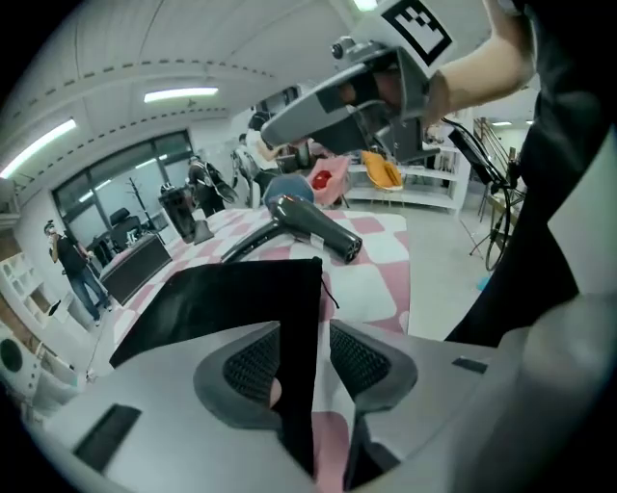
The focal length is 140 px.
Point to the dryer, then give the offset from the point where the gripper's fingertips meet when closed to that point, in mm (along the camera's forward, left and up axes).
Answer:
[309,220], offset (150, 2, 104)

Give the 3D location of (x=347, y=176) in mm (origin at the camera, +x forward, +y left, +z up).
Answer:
(2381, -721, 1279)

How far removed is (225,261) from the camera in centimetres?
26.2

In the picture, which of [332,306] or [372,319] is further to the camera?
[332,306]

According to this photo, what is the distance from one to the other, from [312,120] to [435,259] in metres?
1.752

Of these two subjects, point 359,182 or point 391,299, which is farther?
point 359,182

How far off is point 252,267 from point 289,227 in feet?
0.367

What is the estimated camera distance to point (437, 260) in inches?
47.53

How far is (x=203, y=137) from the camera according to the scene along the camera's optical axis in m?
2.770

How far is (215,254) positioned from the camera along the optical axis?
0.334m

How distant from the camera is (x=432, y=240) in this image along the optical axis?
1.450 metres

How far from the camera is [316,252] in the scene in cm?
27.4

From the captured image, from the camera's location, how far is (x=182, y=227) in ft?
1.325

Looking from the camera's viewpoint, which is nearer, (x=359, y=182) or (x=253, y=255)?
(x=253, y=255)

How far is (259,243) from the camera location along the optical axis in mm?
286

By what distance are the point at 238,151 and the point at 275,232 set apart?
179.6 centimetres

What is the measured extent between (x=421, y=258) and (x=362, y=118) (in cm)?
164.8

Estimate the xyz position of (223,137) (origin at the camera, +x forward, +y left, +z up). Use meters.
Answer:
(3.128, 2.301, 3.090)
